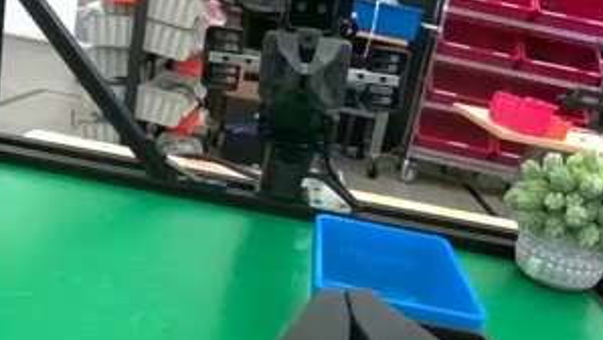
> Distance of point (581, 284) relative to point (385, 187)? Use centimeters. Reply in plain English.
They're about 336 centimetres apart.
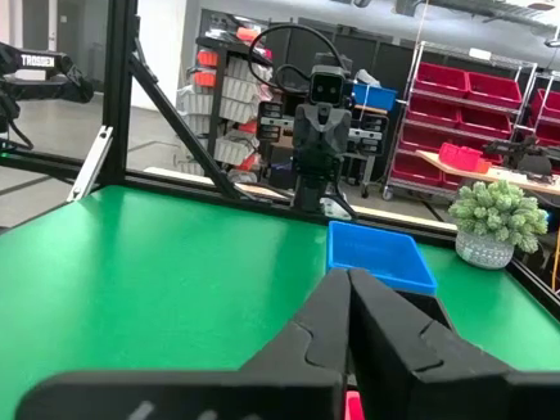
> Distance of point (181, 211) relative to point (1, 329)? Use centimeters. Reply in plain English.
They're about 37 centimetres apart.
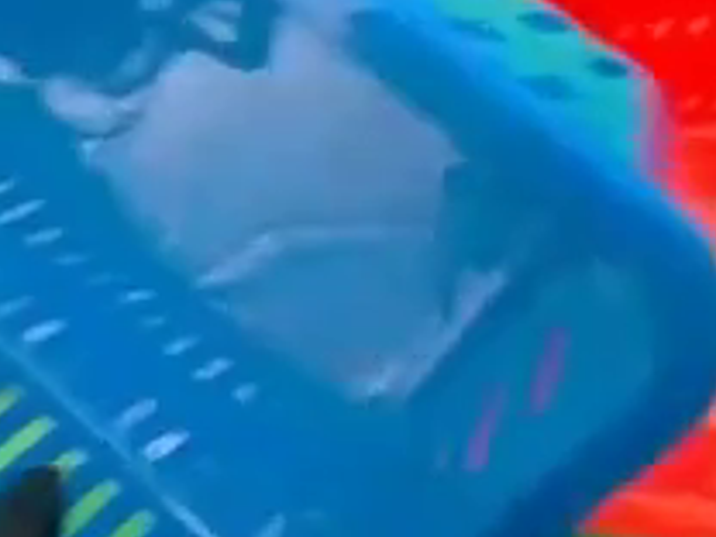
> Distance of point (683, 483) relative to point (648, 253)? Use centimeters. Reply in plain English.
They're about 20 centimetres apart.
